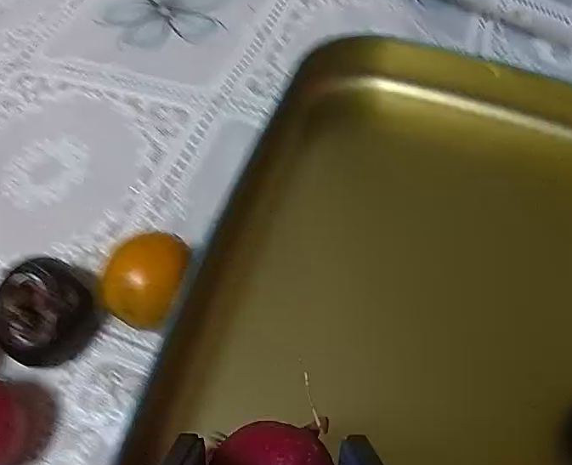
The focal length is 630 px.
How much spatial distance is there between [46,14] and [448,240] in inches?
11.23

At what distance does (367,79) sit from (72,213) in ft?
0.541

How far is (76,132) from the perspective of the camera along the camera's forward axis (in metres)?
0.309

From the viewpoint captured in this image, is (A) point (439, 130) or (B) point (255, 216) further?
(A) point (439, 130)

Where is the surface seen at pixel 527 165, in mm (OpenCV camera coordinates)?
(123, -36, 308)

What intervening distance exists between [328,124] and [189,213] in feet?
0.289

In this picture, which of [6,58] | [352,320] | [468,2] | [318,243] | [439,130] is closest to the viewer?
[352,320]

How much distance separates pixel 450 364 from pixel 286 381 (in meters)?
0.066

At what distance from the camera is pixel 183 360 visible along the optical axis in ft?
0.725

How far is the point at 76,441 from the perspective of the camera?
0.717ft

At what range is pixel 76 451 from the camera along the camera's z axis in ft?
0.709

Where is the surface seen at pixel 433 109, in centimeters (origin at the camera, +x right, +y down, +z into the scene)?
(7.7, -6.6, 32.6)

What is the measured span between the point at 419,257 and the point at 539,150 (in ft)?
0.333

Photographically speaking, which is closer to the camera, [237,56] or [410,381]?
[410,381]

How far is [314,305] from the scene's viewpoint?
0.839ft

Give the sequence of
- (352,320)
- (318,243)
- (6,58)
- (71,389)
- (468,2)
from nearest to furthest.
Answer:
(71,389) → (352,320) → (318,243) → (6,58) → (468,2)

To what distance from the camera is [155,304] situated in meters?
0.227

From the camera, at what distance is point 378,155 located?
1.006 ft

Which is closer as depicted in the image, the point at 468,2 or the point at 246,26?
the point at 246,26

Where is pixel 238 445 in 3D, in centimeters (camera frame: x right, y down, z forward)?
(-1.1, 4.9, 14.2)

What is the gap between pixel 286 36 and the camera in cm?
36.0

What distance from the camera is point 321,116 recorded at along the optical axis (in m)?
0.320

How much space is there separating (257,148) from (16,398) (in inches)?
5.42
